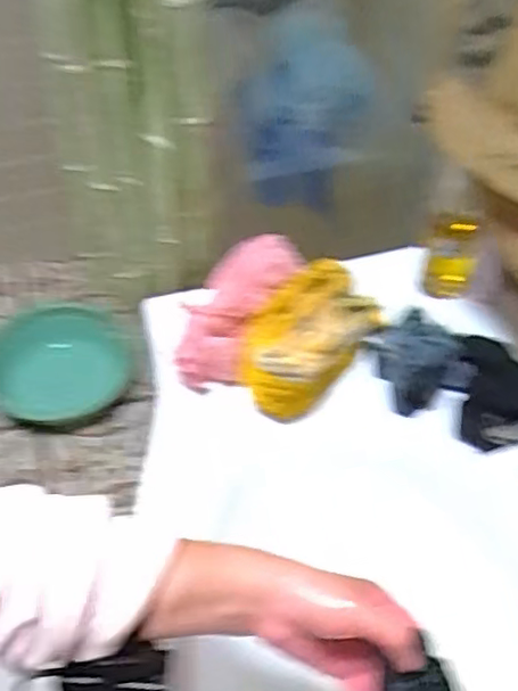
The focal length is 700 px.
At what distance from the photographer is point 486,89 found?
574 mm

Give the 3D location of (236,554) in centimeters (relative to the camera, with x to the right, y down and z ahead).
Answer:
(-1.5, 13.7, 46.6)

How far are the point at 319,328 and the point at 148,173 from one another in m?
0.229

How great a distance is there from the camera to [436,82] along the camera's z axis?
623 millimetres

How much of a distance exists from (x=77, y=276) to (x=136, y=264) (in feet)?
4.689

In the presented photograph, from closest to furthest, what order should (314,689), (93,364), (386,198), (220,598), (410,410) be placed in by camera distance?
(220,598)
(314,689)
(410,410)
(386,198)
(93,364)

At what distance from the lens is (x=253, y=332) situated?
0.719 meters

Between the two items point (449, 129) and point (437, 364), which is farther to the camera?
point (437, 364)

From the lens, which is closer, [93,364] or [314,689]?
[314,689]

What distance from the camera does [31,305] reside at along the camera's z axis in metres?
2.029

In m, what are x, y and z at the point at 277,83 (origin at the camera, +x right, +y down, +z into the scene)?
(0.021, -0.298, 0.793)

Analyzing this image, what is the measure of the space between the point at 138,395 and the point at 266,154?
1.053 metres

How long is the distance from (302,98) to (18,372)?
50.97 inches

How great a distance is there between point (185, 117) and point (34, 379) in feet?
4.279

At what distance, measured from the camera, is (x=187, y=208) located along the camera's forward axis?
0.762 m

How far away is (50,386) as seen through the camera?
5.895ft

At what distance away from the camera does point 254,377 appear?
2.160ft

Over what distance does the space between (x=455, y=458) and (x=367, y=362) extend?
13.1 cm

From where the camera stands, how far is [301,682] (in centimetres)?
64.9

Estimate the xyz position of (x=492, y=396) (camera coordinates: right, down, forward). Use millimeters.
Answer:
(238, 52, 709)

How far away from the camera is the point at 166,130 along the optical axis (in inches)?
26.90

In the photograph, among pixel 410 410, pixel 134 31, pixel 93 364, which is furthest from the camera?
pixel 93 364

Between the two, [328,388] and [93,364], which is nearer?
[328,388]
